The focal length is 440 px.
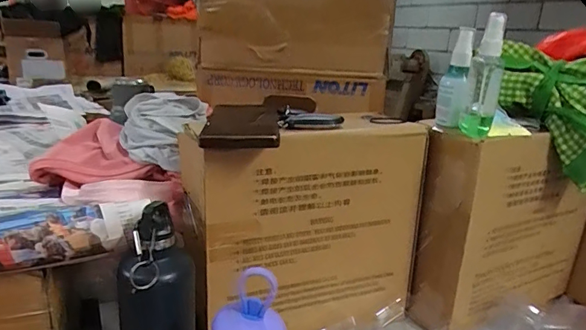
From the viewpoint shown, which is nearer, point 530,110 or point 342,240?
point 342,240

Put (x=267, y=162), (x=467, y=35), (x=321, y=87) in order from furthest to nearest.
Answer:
(x=321, y=87) > (x=467, y=35) > (x=267, y=162)

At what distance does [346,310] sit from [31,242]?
371mm

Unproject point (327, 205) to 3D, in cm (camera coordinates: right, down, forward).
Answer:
(4.1, 4.8, 51.9)

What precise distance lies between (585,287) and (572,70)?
1.123 feet

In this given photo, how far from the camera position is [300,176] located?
19.36 inches

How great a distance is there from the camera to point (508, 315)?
2.069 ft

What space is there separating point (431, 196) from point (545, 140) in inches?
6.18

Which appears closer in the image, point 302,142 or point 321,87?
point 302,142

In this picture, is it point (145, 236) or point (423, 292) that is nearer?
point (145, 236)

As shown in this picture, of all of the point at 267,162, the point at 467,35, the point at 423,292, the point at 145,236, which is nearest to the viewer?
the point at 145,236

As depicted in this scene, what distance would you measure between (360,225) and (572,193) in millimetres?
319

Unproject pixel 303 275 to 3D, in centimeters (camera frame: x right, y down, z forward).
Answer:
(1.3, 13.4, 53.3)

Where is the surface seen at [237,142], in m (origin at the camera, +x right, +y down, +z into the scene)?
(-0.053, -0.022, 0.422)

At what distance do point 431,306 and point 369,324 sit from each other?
8.6 cm

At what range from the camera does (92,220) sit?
1.349ft

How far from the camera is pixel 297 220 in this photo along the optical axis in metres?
0.508

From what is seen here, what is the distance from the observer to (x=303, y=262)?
1.735ft

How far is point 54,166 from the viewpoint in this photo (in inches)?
22.37

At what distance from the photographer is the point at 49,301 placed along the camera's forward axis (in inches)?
17.99

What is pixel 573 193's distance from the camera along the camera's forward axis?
2.032 ft

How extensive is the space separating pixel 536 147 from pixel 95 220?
515 mm

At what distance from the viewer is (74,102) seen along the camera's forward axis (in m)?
1.389
